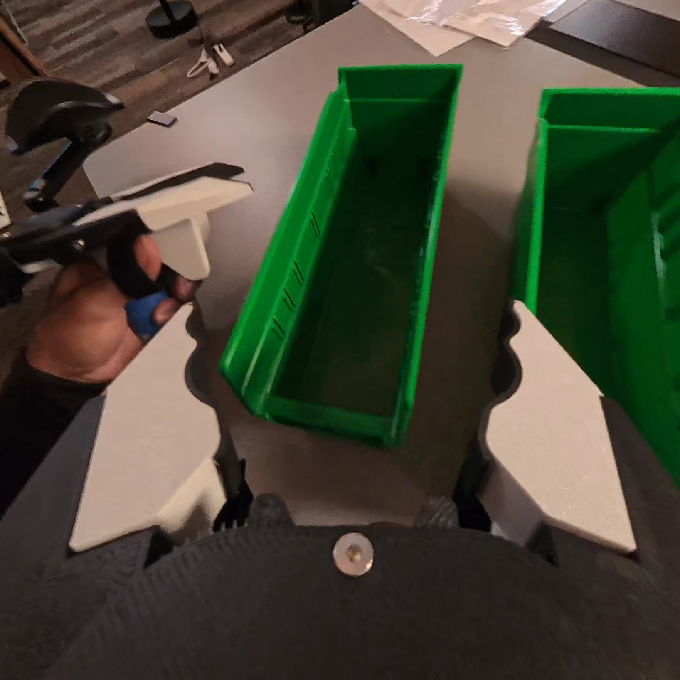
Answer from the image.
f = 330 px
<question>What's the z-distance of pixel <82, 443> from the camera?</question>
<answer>Its depth is about 7.4 cm.</answer>
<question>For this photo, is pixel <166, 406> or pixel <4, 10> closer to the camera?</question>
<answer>Pretty sure it's pixel <166, 406>.</answer>
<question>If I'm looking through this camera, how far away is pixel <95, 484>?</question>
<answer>About 6.6 cm.</answer>
